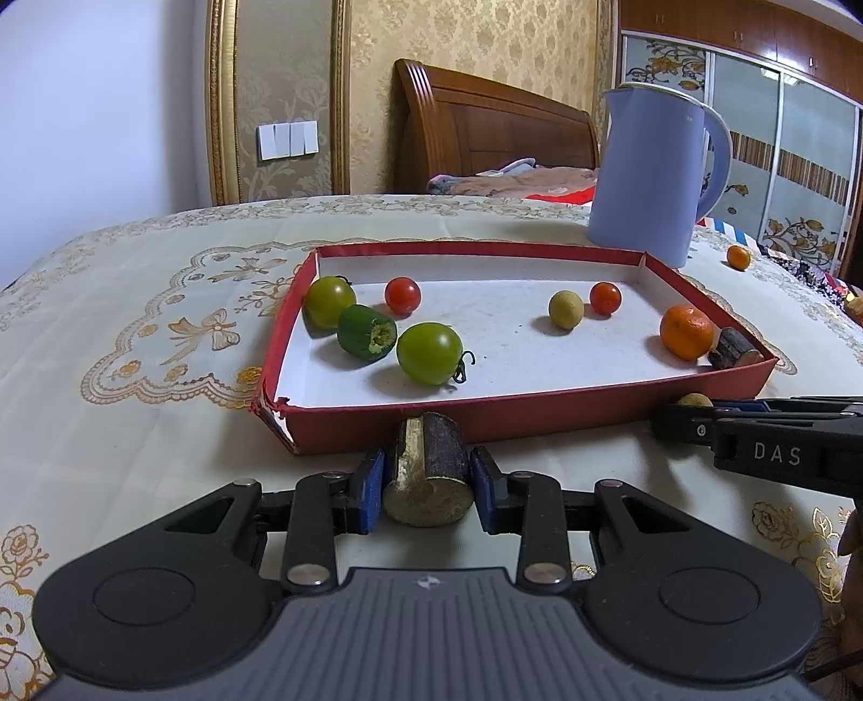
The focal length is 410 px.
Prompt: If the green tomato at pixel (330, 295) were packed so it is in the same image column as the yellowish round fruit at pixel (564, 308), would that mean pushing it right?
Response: yes

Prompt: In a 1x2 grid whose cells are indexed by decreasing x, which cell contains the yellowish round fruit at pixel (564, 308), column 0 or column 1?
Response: column 0

